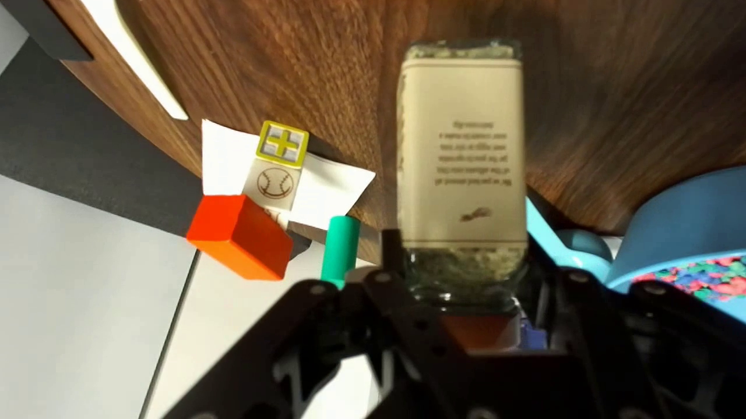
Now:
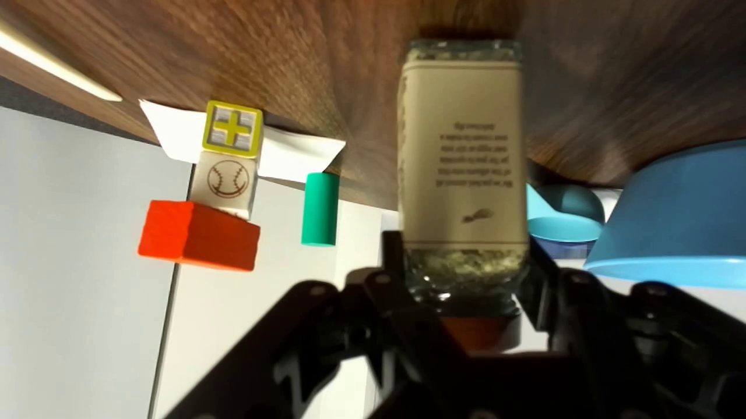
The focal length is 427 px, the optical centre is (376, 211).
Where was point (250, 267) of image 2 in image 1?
[281, 274]
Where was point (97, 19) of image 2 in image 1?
[200, 29]
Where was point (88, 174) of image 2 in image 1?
[93, 253]
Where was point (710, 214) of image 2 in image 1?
[711, 222]
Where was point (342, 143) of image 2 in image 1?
[372, 175]
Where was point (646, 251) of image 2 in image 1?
[657, 259]
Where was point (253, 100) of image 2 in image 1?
[304, 121]
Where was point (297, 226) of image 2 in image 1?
hidden
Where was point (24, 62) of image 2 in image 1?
[119, 75]
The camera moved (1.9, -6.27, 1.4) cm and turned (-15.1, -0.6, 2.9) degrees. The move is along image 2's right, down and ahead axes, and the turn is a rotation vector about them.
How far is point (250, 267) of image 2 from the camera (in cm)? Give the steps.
Same point in image 1: (281, 274)
Lens distortion: small
Corrected for the turn = (281, 274) rotated by (15.1, 0.6, -2.9) degrees = (287, 165)
Parallax in y = 165 − 267 = -102 px
Pixels from centre = 165 − 211 = -46 px
Depth = (focal length × move down − pixels from centre × move ahead) ÷ parallax = (427 × (-6.27) − (-46) × 1.4) ÷ (-102) = (-2677.29 − (-64.4)) ÷ (-102) = -2612.89 ÷ (-102) = 25.6 cm
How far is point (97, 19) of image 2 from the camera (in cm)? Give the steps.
Same point in image 1: (200, 29)
Lens distortion: small
Corrected for the turn = (200, 29) rotated by (15.1, 0.6, -2.9) degrees = (163, -112)
Parallax in y = -112 − 19 = -131 px
Pixels from centre = -112 − 211 = -323 px
Depth = (focal length × move down − pixels from centre × move ahead) ÷ parallax = (427 × (-6.27) − (-323) × 1.4) ÷ (-131) = (-2677.29 − (-452.2)) ÷ (-131) = -2225.09 ÷ (-131) = 17.0 cm
